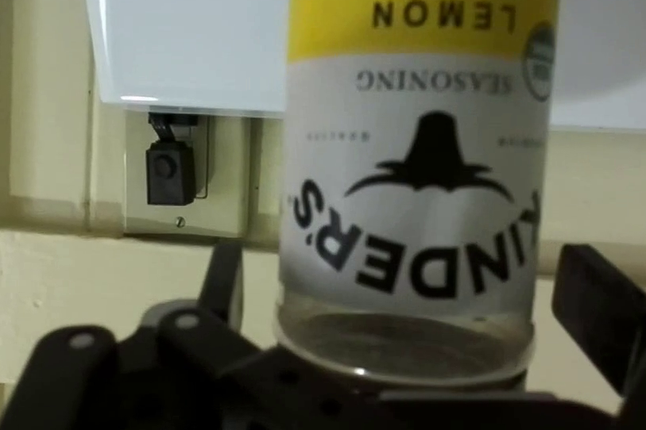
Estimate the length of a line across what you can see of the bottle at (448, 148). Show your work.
Real size ≈ 5.9 cm
Opposite edges: (284, 141), (544, 153)
Apparent size = √((544 − 284)² + (153 − 141)²) = 260 px
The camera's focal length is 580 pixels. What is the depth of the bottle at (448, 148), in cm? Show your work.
Distance from the camera = focal length × real size / apparent size = 580 × 5.9 / 260 = 13.2 cm
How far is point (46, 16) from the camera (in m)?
0.357
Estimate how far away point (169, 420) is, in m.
0.117
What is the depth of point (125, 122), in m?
0.345
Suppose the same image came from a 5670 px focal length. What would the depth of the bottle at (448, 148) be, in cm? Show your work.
Distance from the camera = focal length × real size / apparent size = 5670 × 5.9 / 260 = 128.7 cm
